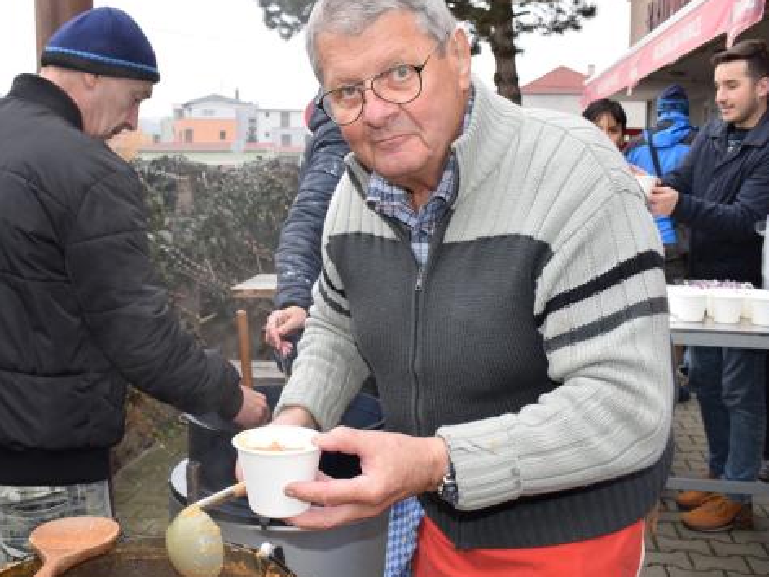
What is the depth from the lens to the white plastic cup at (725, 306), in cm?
381.4
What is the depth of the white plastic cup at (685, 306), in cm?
386.5
